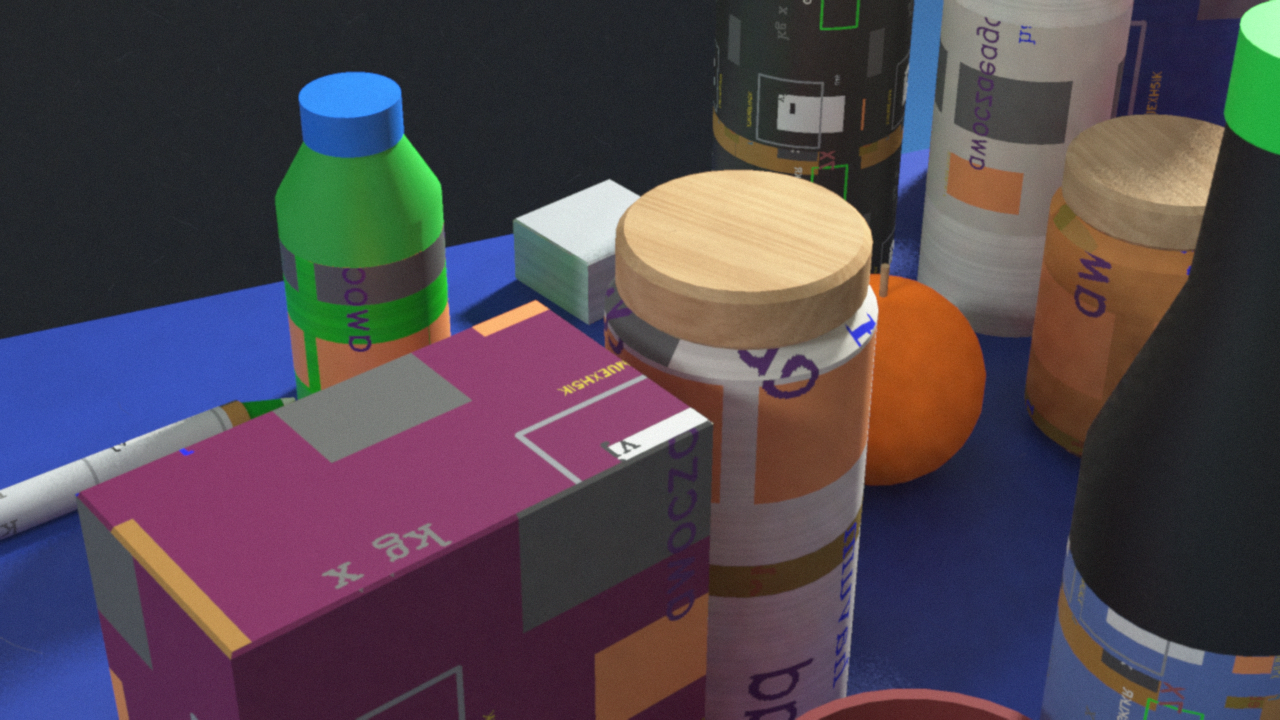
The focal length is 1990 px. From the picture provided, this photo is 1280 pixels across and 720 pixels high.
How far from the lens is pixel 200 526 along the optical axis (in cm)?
36.3

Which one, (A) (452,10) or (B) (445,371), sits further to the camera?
(A) (452,10)

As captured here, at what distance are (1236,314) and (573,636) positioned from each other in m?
0.140

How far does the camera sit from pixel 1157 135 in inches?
23.65

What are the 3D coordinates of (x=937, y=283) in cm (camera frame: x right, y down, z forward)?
(10.3, -2.6, 68.8)

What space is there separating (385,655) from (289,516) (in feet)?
0.103

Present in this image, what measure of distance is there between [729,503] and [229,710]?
0.465 feet

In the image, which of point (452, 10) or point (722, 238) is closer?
point (722, 238)

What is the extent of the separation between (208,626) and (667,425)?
0.099 m

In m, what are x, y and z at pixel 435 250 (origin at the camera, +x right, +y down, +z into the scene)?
(-0.063, -0.033, 0.609)

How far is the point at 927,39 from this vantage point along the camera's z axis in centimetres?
296.4

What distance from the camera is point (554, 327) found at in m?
0.419

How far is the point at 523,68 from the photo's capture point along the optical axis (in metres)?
1.120

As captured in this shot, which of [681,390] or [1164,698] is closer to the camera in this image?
[1164,698]

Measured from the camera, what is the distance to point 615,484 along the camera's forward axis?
14.98 inches

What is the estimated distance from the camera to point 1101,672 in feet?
1.318

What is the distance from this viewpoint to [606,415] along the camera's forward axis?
393 mm
